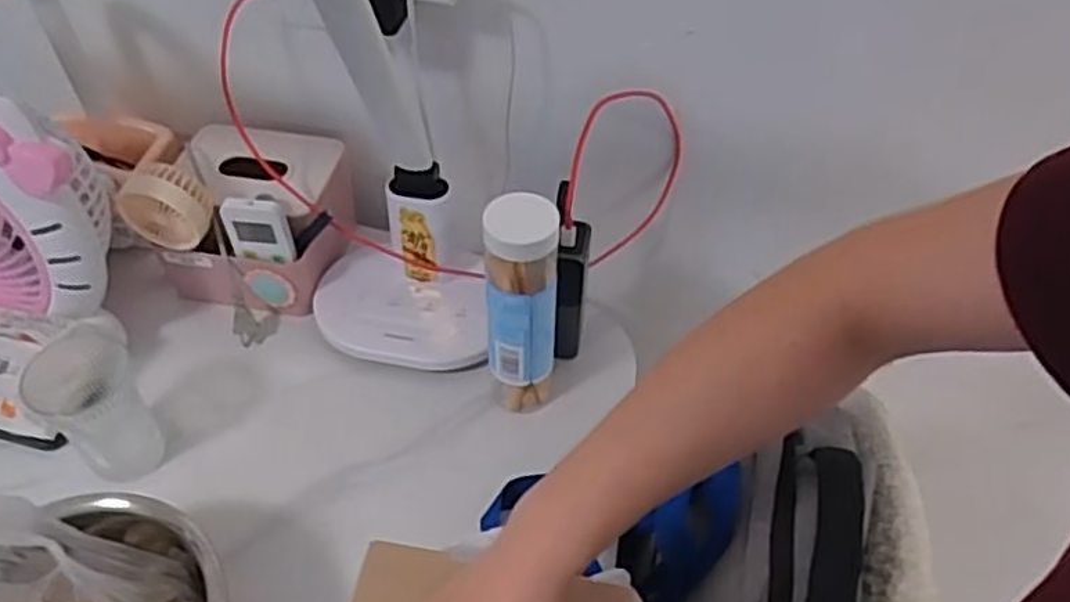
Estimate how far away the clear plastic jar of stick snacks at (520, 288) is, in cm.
69.3
